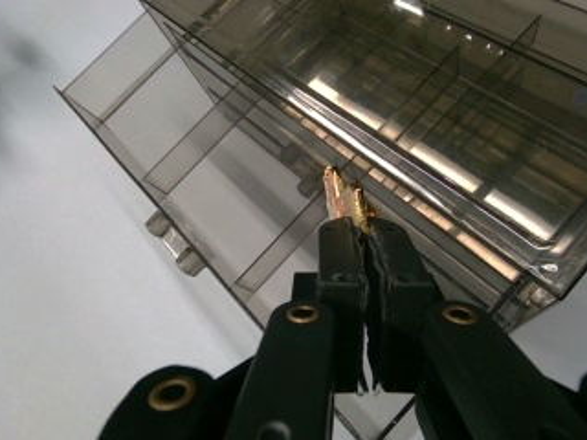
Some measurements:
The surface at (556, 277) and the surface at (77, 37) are 45.5 centimeters apart.
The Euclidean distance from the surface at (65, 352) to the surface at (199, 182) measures 14.1 centimeters.
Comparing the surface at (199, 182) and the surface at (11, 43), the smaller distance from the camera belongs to the surface at (199, 182).
